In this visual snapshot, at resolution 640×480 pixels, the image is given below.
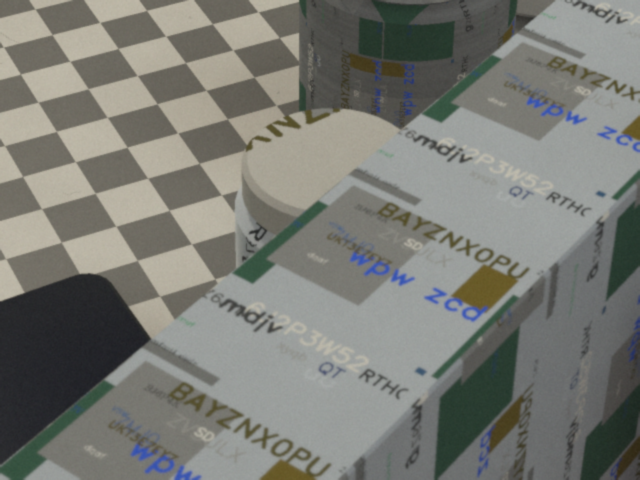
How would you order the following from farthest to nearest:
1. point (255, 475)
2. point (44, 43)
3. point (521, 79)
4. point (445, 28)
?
point (44, 43), point (445, 28), point (521, 79), point (255, 475)

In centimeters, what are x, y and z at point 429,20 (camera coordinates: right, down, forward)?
(4.1, -8.2, 71.1)

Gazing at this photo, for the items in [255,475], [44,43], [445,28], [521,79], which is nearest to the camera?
[255,475]

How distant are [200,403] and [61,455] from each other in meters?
0.03

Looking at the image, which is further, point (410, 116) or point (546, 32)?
point (410, 116)

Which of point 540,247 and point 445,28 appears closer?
point 540,247

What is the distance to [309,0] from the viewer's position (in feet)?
2.41

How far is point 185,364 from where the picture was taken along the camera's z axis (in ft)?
1.32

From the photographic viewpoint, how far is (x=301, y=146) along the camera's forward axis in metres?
0.62

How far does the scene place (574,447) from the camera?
49.1cm

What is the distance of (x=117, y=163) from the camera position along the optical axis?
0.79m

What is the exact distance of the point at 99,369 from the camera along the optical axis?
2.241 feet

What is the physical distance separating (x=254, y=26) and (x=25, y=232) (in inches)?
6.69

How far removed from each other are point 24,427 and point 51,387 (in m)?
0.02

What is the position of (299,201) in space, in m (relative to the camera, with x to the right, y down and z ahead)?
(-0.007, -0.012, 0.603)

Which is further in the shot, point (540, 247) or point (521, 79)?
point (521, 79)

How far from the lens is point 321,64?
743 millimetres

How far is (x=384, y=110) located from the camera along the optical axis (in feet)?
2.42

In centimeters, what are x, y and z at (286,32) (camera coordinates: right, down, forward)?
(-1.5, -9.4, 86.1)

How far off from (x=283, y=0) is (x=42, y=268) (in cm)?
21.0

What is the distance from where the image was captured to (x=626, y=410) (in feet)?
1.69

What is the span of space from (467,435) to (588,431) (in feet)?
0.26

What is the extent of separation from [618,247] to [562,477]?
2.79 inches
